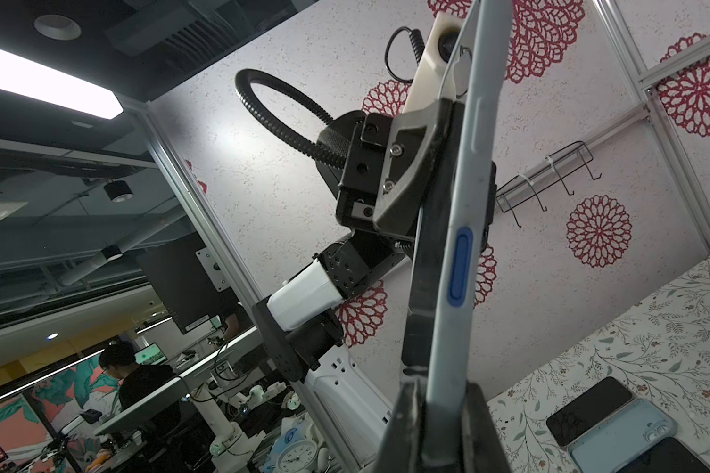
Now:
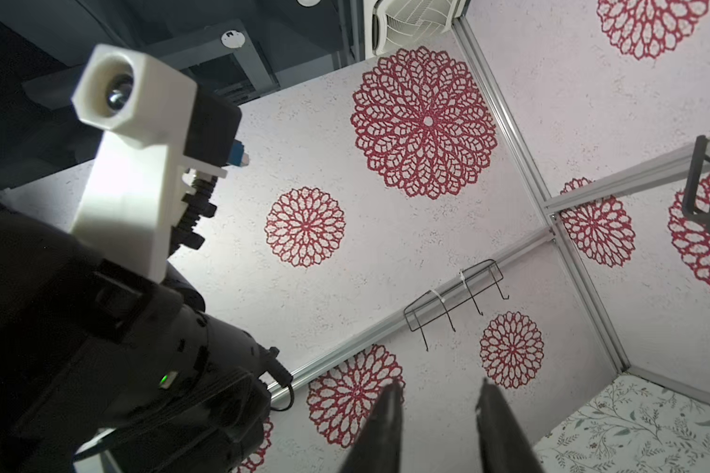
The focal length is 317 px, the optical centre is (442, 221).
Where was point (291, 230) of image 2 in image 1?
hidden
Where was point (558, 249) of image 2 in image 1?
[652, 128]
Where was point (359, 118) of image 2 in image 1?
[436, 0]
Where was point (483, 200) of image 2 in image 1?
[570, 80]
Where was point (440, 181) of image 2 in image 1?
[523, 63]
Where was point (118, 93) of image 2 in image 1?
moved
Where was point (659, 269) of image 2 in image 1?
out of view
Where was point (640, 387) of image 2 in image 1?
out of view
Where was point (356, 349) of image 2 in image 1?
hidden
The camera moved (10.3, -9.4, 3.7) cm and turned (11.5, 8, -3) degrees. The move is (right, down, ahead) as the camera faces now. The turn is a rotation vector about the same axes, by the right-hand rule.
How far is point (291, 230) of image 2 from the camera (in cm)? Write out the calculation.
In image 1: hidden, so can't triangulate
Depth ≈ 71.3 cm
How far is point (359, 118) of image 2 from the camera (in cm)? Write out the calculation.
In image 1: (436, 0)
Lens distortion: small, but non-square pixels can throw off triangulation
Depth ≈ 77.9 cm
